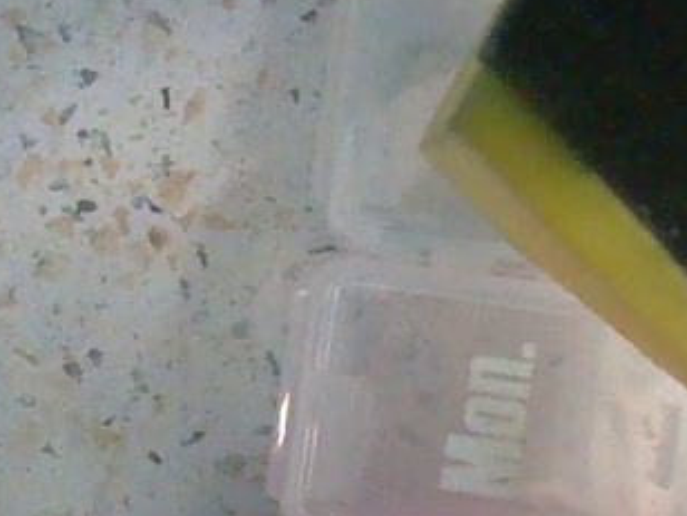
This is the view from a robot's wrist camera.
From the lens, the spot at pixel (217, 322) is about 4.2 inches away.
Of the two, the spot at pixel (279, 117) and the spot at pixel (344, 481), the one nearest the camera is the spot at pixel (344, 481).
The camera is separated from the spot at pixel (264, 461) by 4.2 inches.
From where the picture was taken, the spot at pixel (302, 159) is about 4.2 inches away.
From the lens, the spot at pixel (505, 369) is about 3.2 inches away.
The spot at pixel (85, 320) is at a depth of 4.3 inches.
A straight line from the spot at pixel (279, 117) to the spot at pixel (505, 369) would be 1.8 inches long.
